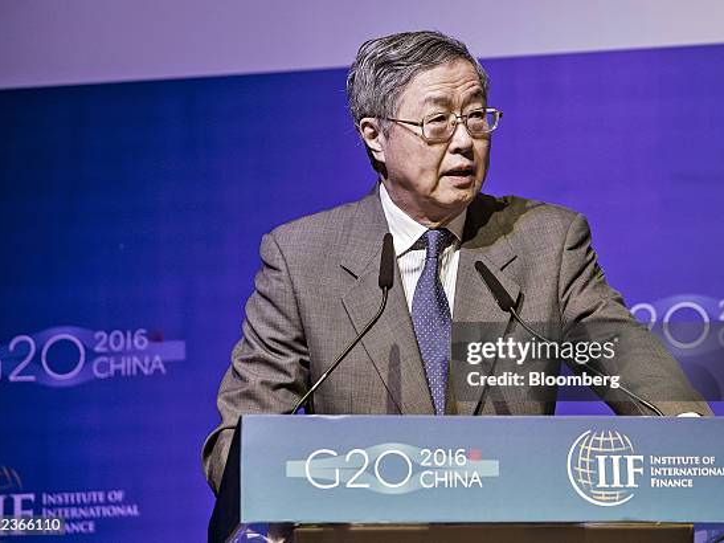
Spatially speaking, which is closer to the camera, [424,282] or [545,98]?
[424,282]

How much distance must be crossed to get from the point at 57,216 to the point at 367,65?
2710 millimetres

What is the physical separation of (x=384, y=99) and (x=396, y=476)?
2107mm

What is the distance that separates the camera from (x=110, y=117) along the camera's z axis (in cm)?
826

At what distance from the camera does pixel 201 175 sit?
26.7ft

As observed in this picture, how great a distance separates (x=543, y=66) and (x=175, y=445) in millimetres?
1629

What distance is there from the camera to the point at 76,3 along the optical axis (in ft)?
27.5

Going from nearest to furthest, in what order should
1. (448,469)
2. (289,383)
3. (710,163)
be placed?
(448,469)
(289,383)
(710,163)

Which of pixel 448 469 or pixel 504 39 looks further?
pixel 504 39

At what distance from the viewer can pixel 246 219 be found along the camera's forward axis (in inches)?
318

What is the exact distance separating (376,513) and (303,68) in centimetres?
449

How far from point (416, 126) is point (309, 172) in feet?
8.06

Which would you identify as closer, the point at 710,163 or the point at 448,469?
the point at 448,469

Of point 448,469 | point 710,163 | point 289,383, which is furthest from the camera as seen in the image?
point 710,163

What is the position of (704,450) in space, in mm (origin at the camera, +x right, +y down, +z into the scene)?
(511, 268, 3835)

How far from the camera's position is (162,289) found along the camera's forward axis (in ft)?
26.6

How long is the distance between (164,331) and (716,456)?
4.35 m

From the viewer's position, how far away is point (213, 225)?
319 inches

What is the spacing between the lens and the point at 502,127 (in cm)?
778

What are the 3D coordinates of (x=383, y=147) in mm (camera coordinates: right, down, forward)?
(48, -280, 5824)

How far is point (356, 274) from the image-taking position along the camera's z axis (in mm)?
5563

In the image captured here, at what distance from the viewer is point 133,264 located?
816 centimetres

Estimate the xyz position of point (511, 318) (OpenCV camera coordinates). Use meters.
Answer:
(0.31, 0.10, 5.32)
